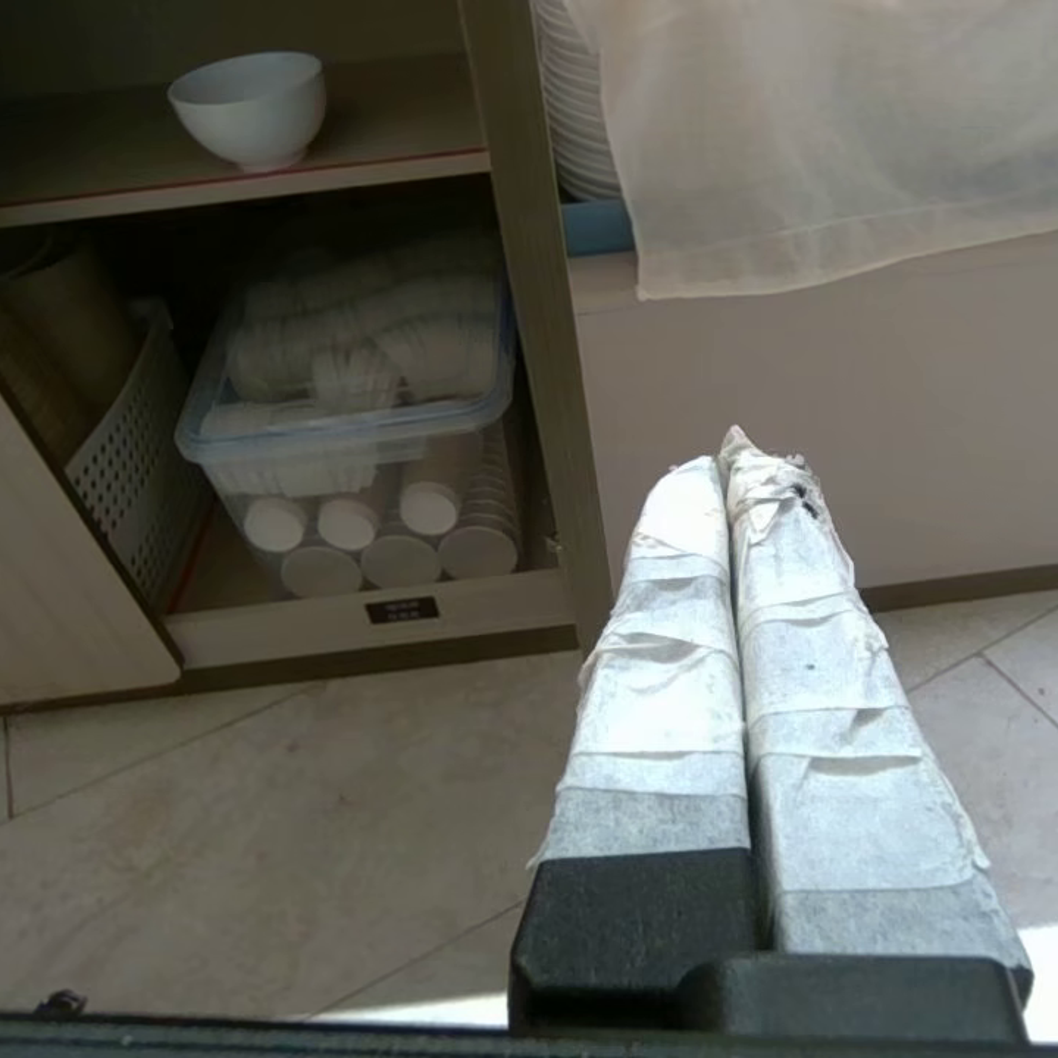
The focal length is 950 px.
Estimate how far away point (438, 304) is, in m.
0.995
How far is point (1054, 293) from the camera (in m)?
0.790
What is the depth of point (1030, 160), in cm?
74.0
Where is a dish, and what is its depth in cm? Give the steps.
Location: (249, 108)
Opposite edges: (182, 124), (326, 102)
Size in pixels = sqrt((326 - 182)^2 + (124 - 102)^2) = 146 px
True size: about 10.6 cm
Depth = focal length * true size / size in pixels = 950 * 10.6 / 146 = 69.0 cm
